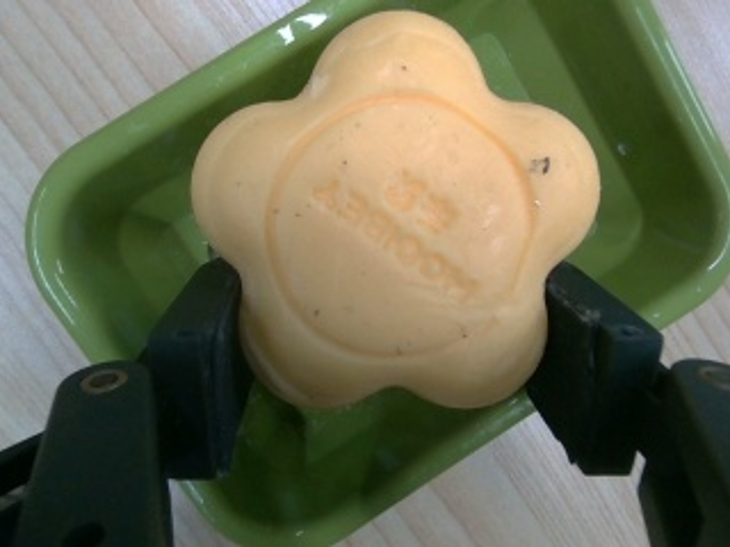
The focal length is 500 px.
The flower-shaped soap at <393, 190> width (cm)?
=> 5.7 cm.
